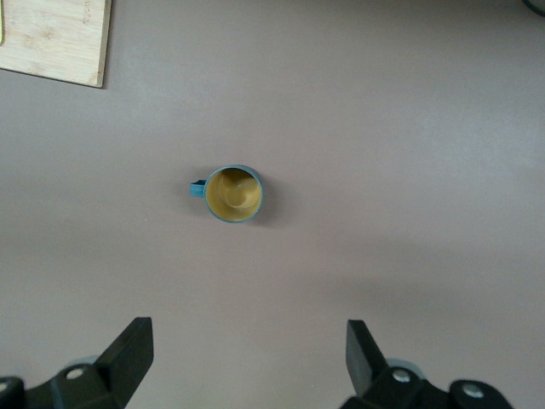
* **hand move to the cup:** Left 5.7cm, up 3.7cm, forward 40.1cm.
